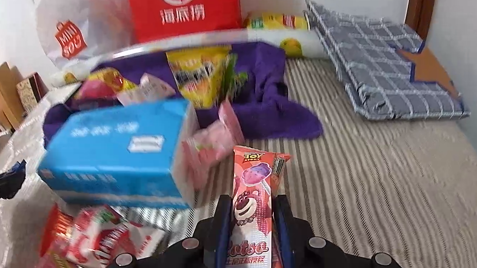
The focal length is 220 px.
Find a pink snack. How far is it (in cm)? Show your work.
Pixel: (213, 143)
Edge pixels: (198, 131), (224, 157)
Apparent size = √((224 - 198)² + (157 - 131)²) = 37 px
Real size ≈ 3.1 cm
Depth = focal length · real size / apparent size = 220 · 3.1 / 37 = 18.4 cm
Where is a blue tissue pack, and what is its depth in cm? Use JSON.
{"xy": [113, 156], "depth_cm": 13.9}
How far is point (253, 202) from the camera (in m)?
0.106
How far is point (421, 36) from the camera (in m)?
0.408
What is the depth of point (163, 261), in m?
0.066
